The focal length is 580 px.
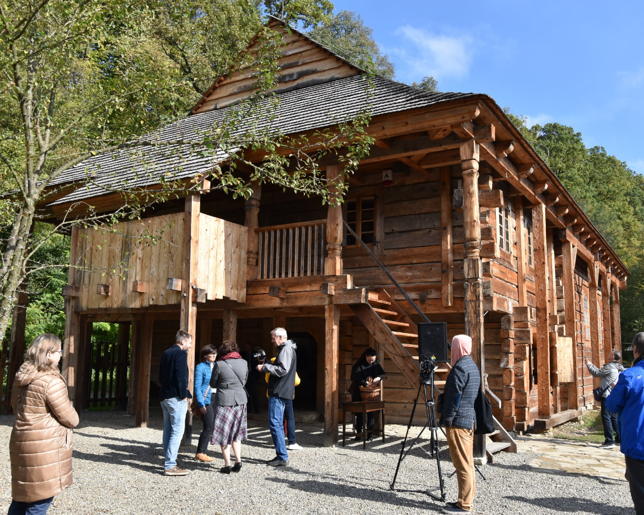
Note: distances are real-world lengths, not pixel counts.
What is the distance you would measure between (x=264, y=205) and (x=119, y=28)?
532cm

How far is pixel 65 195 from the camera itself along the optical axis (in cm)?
1277

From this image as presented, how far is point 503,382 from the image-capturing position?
447 inches

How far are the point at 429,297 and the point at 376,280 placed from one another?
1.19m

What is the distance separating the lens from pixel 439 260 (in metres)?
10.8

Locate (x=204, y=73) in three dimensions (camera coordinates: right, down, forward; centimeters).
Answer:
(-519, -809, 2536)

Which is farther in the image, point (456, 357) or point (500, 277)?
point (500, 277)

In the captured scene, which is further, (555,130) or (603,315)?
(555,130)

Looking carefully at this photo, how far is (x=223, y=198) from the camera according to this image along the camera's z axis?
46.2ft

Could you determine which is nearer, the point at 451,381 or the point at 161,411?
the point at 451,381

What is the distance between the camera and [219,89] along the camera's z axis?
15703 millimetres

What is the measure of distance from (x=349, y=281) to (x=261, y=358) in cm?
252

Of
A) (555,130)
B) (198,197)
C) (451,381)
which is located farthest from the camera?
(555,130)

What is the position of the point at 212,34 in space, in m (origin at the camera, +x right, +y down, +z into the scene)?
(-4.81, -9.75, 25.19)

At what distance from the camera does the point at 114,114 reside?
445 inches

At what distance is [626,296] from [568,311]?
21.9 m

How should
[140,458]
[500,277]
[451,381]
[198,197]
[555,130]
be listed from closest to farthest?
[451,381] < [140,458] < [198,197] < [500,277] < [555,130]

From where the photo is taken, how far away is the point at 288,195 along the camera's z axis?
43.8ft

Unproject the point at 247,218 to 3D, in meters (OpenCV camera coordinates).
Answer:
(-1.39, -0.73, 10.66)

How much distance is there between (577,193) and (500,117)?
34326mm

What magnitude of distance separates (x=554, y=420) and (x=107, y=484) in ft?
31.6

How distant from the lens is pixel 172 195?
39.8 ft

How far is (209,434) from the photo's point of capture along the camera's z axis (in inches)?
311
